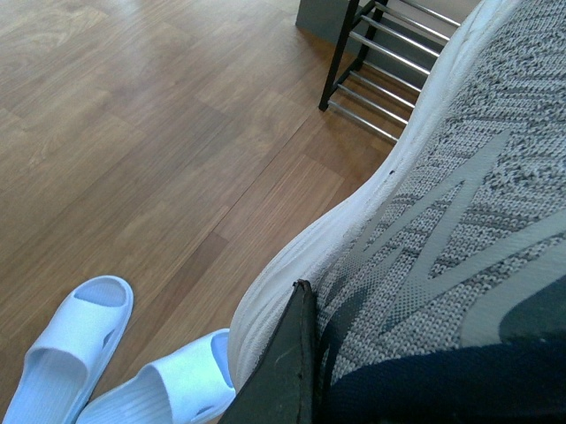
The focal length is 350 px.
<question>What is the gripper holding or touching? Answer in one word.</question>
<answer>Shoe</answer>
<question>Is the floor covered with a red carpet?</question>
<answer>No, it looks like wood.</answer>
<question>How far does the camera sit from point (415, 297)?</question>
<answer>0.064 meters.</answer>
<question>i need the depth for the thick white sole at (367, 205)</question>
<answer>0.111 meters.</answer>
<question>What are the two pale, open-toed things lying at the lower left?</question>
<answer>They are a pair of slippers.</answer>
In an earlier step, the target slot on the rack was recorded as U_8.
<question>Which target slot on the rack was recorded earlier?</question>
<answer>The target slot was recorded as U_8.</answer>
